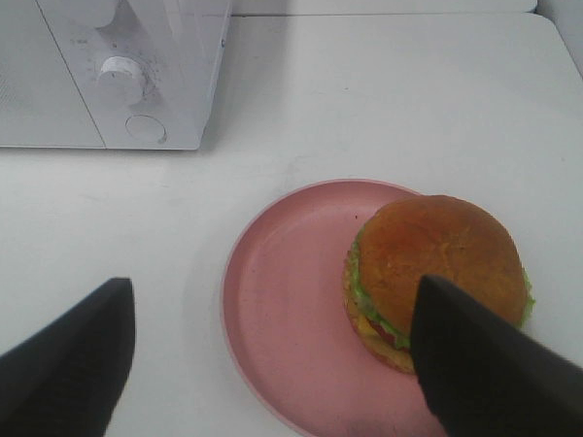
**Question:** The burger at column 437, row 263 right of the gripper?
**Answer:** yes

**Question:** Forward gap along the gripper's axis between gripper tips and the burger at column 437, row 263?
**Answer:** 14.8 centimeters

